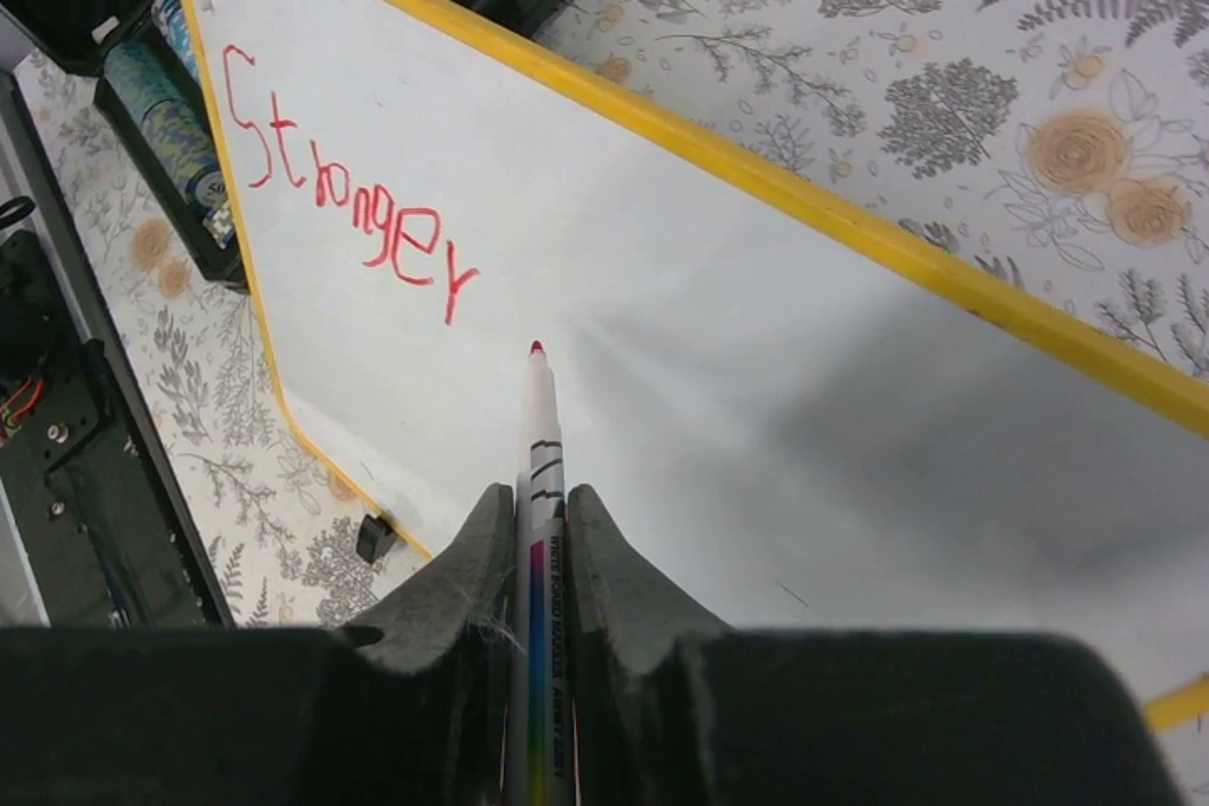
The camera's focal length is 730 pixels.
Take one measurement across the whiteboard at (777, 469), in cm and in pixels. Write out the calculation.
Physical size: about 34.0 cm
Opposite edges: (231, 182), (1180, 682)
Size in pixels = sqrt((1180 - 231)^2 + (682 - 182)^2) = 1073 px
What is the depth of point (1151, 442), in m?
0.122
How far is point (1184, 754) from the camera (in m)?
0.287
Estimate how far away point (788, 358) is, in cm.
16.4
